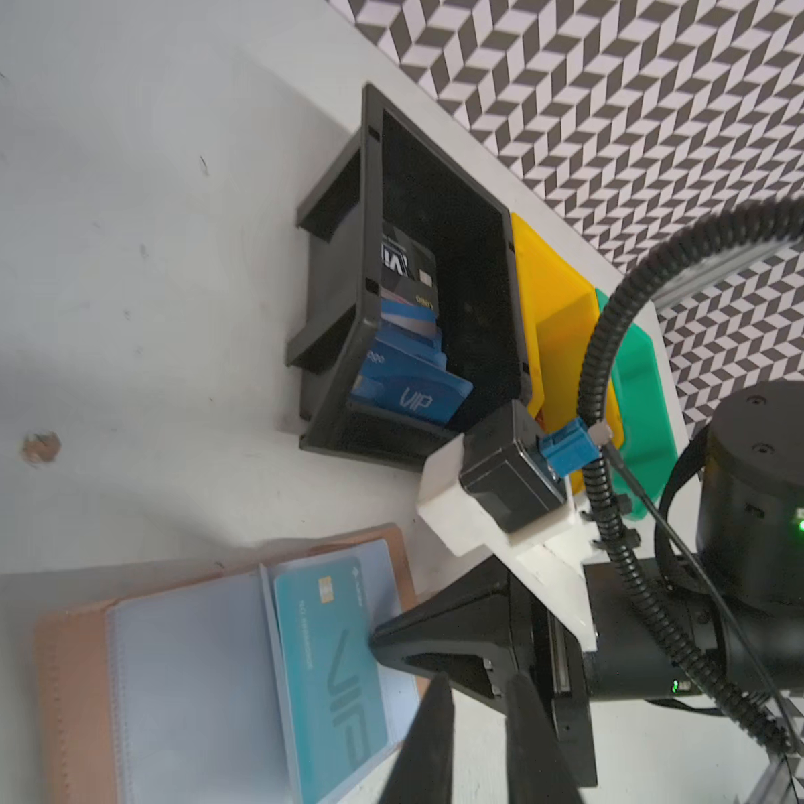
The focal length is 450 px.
In the robot's wrist image, does the tool tip move up or down to aim at the teal card?
=> down
Say whether the yellow bin at <558, 297> is left of the gripper.
=> no
the move, not forward, that aims the claw at the black bin at <392, 179>?
=> 1.6 inches to the left; 3.6 inches up
